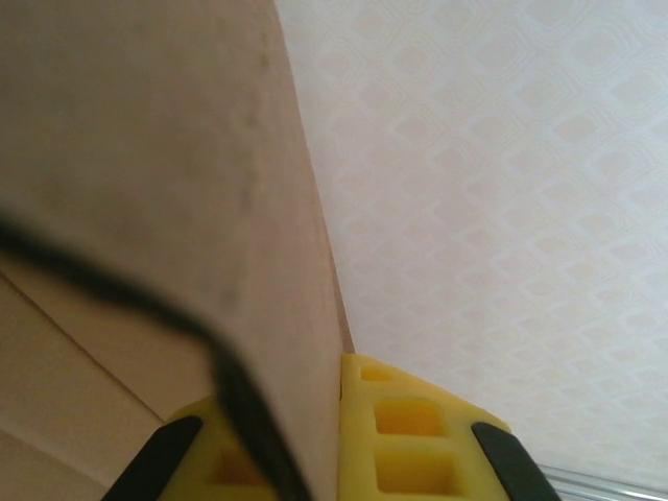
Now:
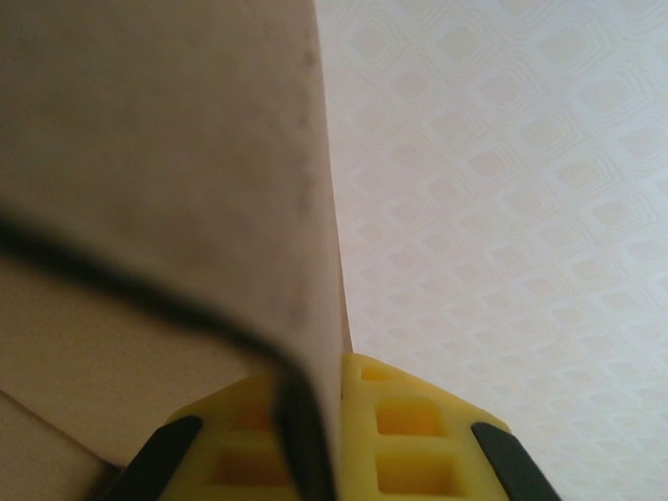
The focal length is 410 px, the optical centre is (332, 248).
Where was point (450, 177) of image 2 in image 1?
[454, 146]
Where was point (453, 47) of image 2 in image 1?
[447, 19]
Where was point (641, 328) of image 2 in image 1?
[652, 277]
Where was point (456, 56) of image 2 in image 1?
[451, 28]
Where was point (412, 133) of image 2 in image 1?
[416, 106]
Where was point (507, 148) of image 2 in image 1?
[506, 111]
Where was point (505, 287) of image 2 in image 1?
[517, 249]
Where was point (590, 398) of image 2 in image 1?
[610, 355]
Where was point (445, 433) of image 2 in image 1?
on the gripper
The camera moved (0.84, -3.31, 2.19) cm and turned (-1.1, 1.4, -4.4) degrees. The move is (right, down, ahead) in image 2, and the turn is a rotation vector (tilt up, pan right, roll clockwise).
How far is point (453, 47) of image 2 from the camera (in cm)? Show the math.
In image 1: (447, 19)
Lens distortion: small
Without the rotation = (447, 19) rotated by (1.1, -1.4, 4.4) degrees = (455, 19)
Disparity in y = 19 - 47 = -28 px
Pixels from centre = 19 - 248 = -229 px
Depth = (focal length * move down - pixels from centre * move ahead) / disparity = (410 * (-3.31) - (-229) * 2.19) / (-28) = (-1357.1 - (-501.51)) / (-28) = -855.59 / (-28) = 30.6 cm
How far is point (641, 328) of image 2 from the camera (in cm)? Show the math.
In image 1: (652, 277)
Lens distortion: small
Without the rotation = (652, 277) rotated by (1.1, -1.4, 4.4) degrees = (633, 292)
Disparity in y = 292 - 328 = -36 px
Pixels from centre = 292 - 248 = 44 px
Depth = (focal length * move down - pixels from centre * move ahead) / disparity = (410 * (-3.31) - 44 * 2.19) / (-36) = (-1357.1 - 96.36) / (-36) = -1453.46 / (-36) = 40.4 cm
